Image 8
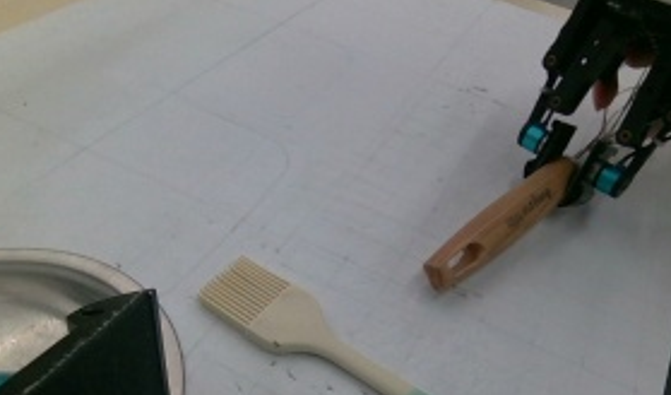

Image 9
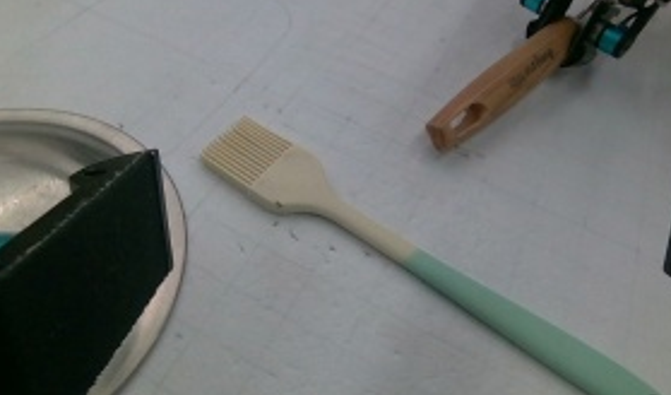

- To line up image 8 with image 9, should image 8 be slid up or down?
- up
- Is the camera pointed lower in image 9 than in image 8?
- yes
